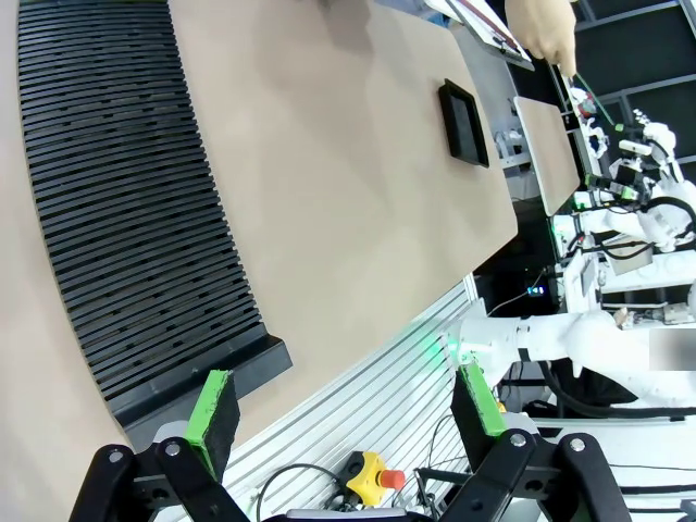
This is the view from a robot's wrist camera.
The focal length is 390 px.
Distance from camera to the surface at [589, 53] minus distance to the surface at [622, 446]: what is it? ~159.0 cm.
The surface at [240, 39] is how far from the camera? ~44.3 cm.
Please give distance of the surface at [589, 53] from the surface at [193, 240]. ~484.1 cm.
